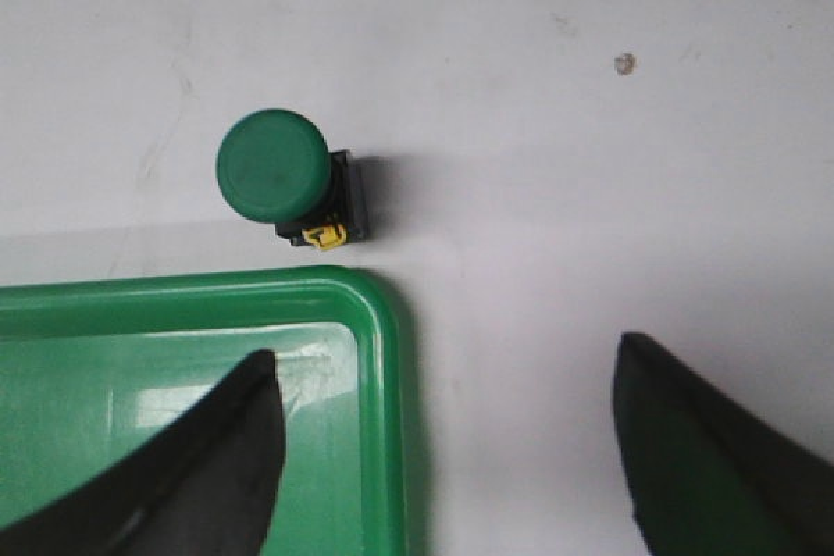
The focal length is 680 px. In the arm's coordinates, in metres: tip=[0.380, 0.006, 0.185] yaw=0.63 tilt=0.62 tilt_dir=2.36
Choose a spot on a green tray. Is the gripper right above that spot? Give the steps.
Green tray: pixel (103, 360)
Where the gripper would land: (502, 389)
Offset right in the image ≈ -0.173 m
Offset up in the image ≈ 0.015 m
Image right, in the arm's axes = (cos(yaw), sin(yaw)) = (cos(0.63), sin(0.63)) = (0.808, 0.589)
Image up, in the arm's axes = (-sin(yaw), cos(yaw)) = (-0.589, 0.808)
Move = offset right · image right + offset up · image up = -0.173 · (0.808, 0.589) + 0.015 · (-0.589, 0.808) = (-0.149, -0.090) m
Target = tip + move = (0.380, 0.006) + (-0.149, -0.090) = (0.231, -0.084) m
Length of the move = √((-0.149)² + (-0.090)²) = 0.174 m
Lined up (within 0.02 m)? 0.174 ≥ 0.02, so no
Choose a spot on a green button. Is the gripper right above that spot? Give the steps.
Green button: pixel (273, 160)
Where the gripper would land: (502, 389)
Offset right in the image ≈ -0.071 m
Offset up in the image ≈ 0.076 m
Image right, in the arm's axes = (cos(yaw), sin(yaw)) = (cos(0.63), sin(0.63)) = (0.808, 0.589)
Image up, in the arm's axes = (-sin(yaw), cos(yaw)) = (-0.589, 0.808)
Move = offset right · image right + offset up · image up = -0.071 · (0.808, 0.589) + 0.076 · (-0.589, 0.808) = (-0.102, 0.020) m
Target = tip + move = (0.380, 0.006) + (-0.102, 0.020) = (0.278, 0.026) m
Length of the move = √((-0.102)² + 0.020²) = 0.104 m
Lined up (within 0.02 m)? 0.104 ≥ 0.02, so no
